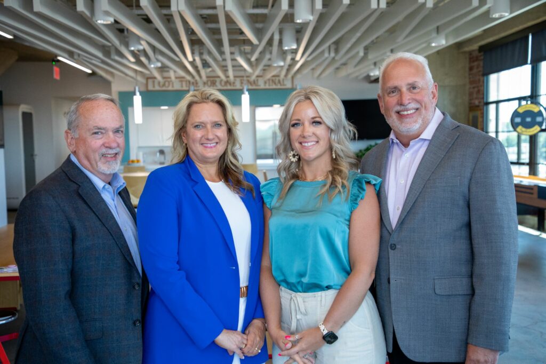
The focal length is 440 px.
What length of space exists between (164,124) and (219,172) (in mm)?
12267

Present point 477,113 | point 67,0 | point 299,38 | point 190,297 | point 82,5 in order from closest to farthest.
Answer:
point 190,297 → point 82,5 → point 67,0 → point 299,38 → point 477,113

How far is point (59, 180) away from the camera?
1712 mm

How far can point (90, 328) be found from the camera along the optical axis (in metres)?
1.67

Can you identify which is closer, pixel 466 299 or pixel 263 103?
pixel 466 299

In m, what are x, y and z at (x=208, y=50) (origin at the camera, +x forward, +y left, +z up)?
(10.17, 1.49, 3.00)

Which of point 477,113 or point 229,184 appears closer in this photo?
point 229,184

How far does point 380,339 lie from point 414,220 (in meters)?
0.53

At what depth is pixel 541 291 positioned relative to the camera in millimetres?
5660

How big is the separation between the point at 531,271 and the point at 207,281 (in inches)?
243

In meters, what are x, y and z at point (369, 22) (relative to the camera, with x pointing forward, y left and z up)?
(6.95, -1.52, 2.50)

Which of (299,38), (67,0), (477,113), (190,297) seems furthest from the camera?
(477,113)

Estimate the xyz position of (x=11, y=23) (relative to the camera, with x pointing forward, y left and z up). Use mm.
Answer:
(6445, 3800, 2297)

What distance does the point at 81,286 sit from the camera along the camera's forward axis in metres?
1.67

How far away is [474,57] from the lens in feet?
41.0

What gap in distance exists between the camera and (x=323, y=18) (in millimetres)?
7273

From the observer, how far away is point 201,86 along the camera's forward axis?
1375 centimetres

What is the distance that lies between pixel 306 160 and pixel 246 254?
506 millimetres

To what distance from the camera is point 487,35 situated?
1127 centimetres

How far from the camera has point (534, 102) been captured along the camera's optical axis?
9.65 meters

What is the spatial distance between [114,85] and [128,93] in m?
0.49

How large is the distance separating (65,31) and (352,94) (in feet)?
29.6

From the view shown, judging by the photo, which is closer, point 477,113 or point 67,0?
point 67,0
